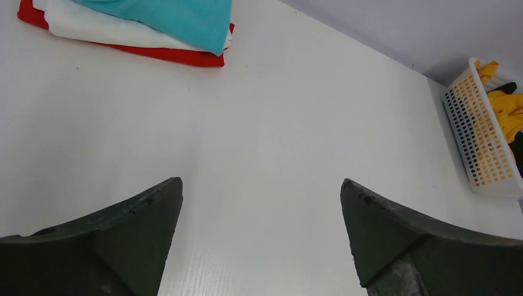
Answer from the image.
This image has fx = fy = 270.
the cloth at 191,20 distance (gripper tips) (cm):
30
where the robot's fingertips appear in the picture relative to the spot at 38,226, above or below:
above
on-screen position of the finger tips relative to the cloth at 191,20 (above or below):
below
